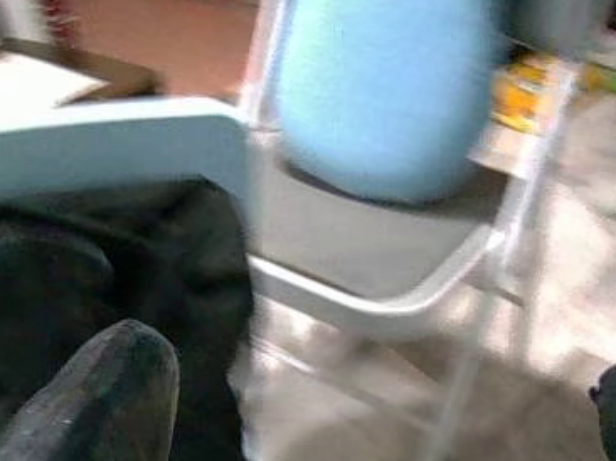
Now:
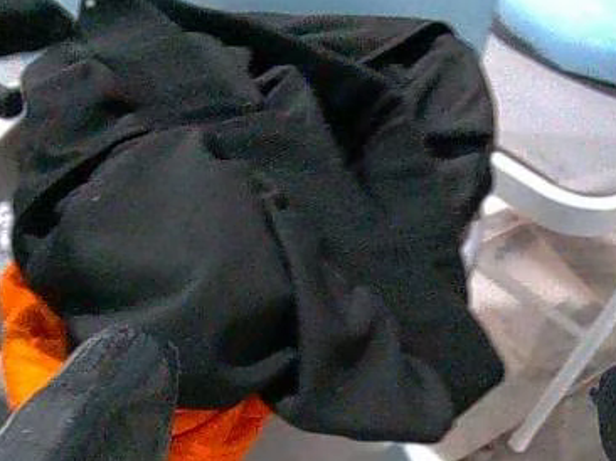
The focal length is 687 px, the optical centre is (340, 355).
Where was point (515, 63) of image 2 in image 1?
[310, 197]
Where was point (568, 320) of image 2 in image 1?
[416, 417]
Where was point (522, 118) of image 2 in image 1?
[322, 244]
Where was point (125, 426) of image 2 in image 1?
on the gripper
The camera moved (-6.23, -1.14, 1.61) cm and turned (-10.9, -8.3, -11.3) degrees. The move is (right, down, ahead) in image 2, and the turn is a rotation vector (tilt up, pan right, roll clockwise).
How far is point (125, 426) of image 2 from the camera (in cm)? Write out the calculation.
Match in image 1: it moves with the camera, so can't triangulate
Estimated depth: about 8.0 cm
